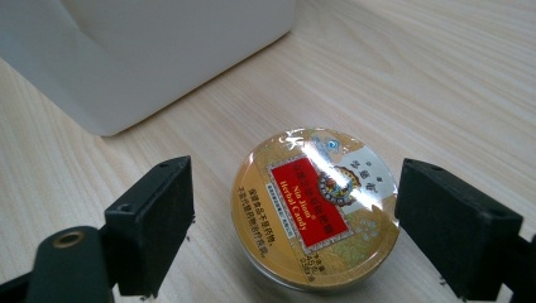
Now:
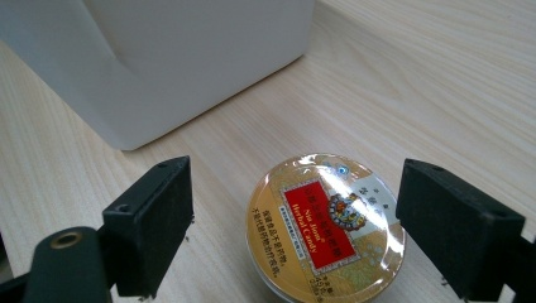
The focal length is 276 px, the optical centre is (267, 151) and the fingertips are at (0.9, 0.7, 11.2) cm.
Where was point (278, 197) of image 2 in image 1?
[265, 175]
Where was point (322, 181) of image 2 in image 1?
[312, 156]
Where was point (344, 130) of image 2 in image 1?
[334, 106]
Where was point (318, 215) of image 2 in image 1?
[307, 192]
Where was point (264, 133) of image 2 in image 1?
[251, 112]
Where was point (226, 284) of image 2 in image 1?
[215, 269]
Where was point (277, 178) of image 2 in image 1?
[263, 155]
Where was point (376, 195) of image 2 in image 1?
[368, 168]
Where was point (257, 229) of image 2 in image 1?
[243, 208]
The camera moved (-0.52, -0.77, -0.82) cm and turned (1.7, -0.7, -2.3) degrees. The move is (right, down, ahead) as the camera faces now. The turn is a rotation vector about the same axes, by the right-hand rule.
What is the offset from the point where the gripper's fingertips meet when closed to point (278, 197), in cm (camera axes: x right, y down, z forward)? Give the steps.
Same point in image 1: (265, 175)
Lens distortion: small
Corrected for the turn = (265, 175) rotated by (-1.7, 0.7, 2.3) degrees = (267, 183)
Parallax in y = 183 − 197 = -14 px
Pixels from centre = 183 − 151 = 32 px
Depth = (focal length × move down − pixels from centre × move ahead) ÷ parallax = (276 × (-0.77) − 32 × (-0.82)) ÷ (-14) = (-212.52 − (-26.24)) ÷ (-14) = -186.28 ÷ (-14) = 13.3 cm
Right of the camera = (x − centre x) × depth ÷ focal length = (278 − 267) × 13.3 ÷ 276 = 0.5 cm
Down from the camera = (y − centre y) × depth ÷ focal length = (197 − 151) × 13.3 ÷ 276 = 2.2 cm
Offset = (right, down, depth) − fingertips = (0.5, 2.2, 13.3) − (0.9, 0.7, 11.2) = (-0.4, 1.5, 2.1) cm
If I closed now, would that point be between the fingertips? no
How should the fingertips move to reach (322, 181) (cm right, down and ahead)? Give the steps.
Same point in image 1: (312, 156)
Lens distortion: small
Corrected for the turn = (312, 156) rotated by (-1.7, 0.7, 2.3) degrees = (315, 166)
Parallax in y = 166 − 181 = -15 px
Pixels from centre = 166 − 151 = 15 px
Depth = (focal length × move down − pixels from centre × move ahead) ÷ parallax = (276 × (-0.77) − 15 × (-0.82)) ÷ (-15) = (-212.52 − (-12.3)) ÷ (-15) = -200.22 ÷ (-15) = 13.3 cm
Right of the camera = (x − centre x) × depth ÷ focal length = (322 − 267) × 13.3 ÷ 276 = 2.7 cm
Down from the camera = (y − centre y) × depth ÷ focal length = (181 − 151) × 13.3 ÷ 276 = 1.4 cm
Offset = (right, down, depth) − fingertips = (2.7, 1.4, 13.3) − (0.9, 0.7, 11.2) = (1.8, 0.7, 2.1) cm
If I closed now, would that point be between the fingertips? no
